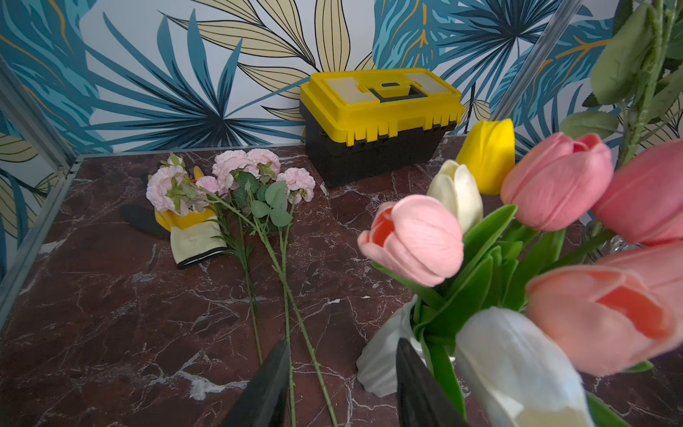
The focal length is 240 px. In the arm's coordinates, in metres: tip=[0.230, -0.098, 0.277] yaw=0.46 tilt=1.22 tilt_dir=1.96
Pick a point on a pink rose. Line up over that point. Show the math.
Pink rose: pixel (297, 177)
Where the gripper would land: (297, 414)
Error right in the image ≈ -0.046 m
Error up in the image ≈ 0.350 m
Image right, in the arm's axes = (cos(yaw), sin(yaw)) = (cos(0.46), sin(0.46)) = (0.896, 0.444)
Image up, in the arm's axes = (-sin(yaw), cos(yaw)) = (-0.444, 0.896)
Move = error right · image right + error up · image up = -0.046 · (0.896, 0.444) + 0.350 · (-0.444, 0.896) = (-0.197, 0.293) m
New position = tip + move = (0.230, -0.098) + (-0.197, 0.293) = (0.033, 0.195) m
Distance to move = √((-0.197)² + 0.293²) = 0.353 m
Lined up to begin with (within 0.02 m)? 0.353 ≥ 0.02, so no
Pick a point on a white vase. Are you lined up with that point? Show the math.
White vase: pixel (375, 363)
Where the gripper would land: (297, 414)
Error right in the image ≈ 0.073 m
Error up in the image ≈ 0.034 m
Image right, in the arm's axes = (cos(yaw), sin(yaw)) = (cos(0.46), sin(0.46)) = (0.896, 0.444)
Image up, in the arm's axes = (-sin(yaw), cos(yaw)) = (-0.444, 0.896)
Move = error right · image right + error up · image up = 0.073 · (0.896, 0.444) + 0.034 · (-0.444, 0.896) = (0.050, 0.063) m
New position = tip + move = (0.230, -0.098) + (0.050, 0.063) = (0.280, -0.035) m
Distance to move = √(0.050² + 0.063²) = 0.080 m
Lined up (within 0.02 m)? 0.080 ≥ 0.02, so no
